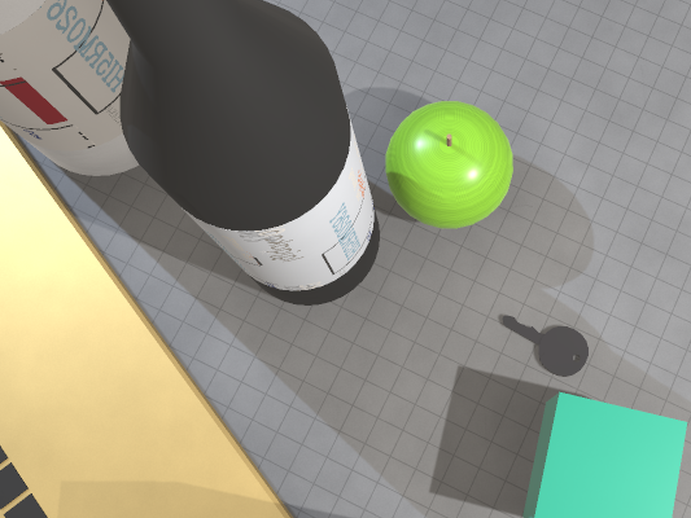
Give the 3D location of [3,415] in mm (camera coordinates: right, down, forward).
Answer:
(-173, 79, 475)

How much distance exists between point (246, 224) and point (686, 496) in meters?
0.268

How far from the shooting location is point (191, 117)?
0.892ft

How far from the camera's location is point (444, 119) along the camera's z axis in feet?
1.431

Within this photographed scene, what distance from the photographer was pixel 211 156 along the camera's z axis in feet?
0.935

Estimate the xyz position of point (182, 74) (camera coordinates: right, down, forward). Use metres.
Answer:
(-0.046, -0.052, 0.258)

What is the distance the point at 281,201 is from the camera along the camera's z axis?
314 mm

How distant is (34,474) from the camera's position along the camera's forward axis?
466mm

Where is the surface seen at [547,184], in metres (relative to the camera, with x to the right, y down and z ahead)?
(0.111, -0.041, 0.484)

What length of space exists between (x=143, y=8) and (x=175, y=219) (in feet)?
0.931

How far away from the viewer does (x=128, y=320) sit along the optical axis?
1.572 feet

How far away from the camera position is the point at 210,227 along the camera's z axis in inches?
13.57

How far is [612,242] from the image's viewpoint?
18.58 inches

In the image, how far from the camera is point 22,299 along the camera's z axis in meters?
0.488
